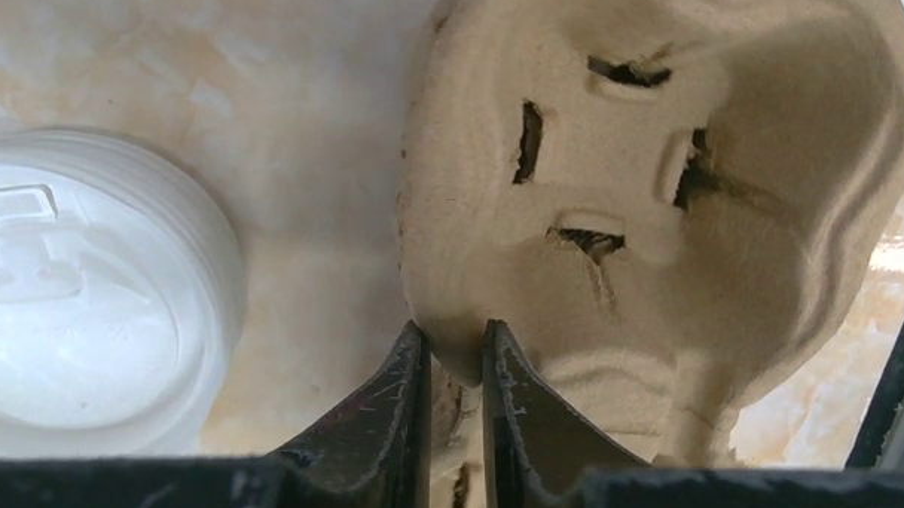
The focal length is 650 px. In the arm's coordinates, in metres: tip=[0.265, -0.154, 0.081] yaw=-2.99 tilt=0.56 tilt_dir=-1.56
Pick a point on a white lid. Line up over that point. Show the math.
White lid: pixel (46, 294)
Where the gripper would land: (448, 245)
Gap right in the picture ≈ -0.104 m
Gap up in the picture ≈ 0.003 m
Picture right, in the arm's axes = (cos(yaw), sin(yaw)) = (cos(-2.99), sin(-2.99)) = (-0.989, -0.151)
Picture up, in the arm's axes = (-sin(yaw), cos(yaw)) = (0.151, -0.989)
Move = gap right · picture right + gap up · picture up = -0.104 · (-0.989, -0.151) + 0.003 · (0.151, -0.989) = (0.103, 0.013) m
Goal = tip + move = (0.265, -0.154) + (0.103, 0.013) = (0.368, -0.141) m
Length of the move = √(0.103² + 0.013²) = 0.104 m
Already lined up (within 0.02 m)? 0.104 ≥ 0.02, so no
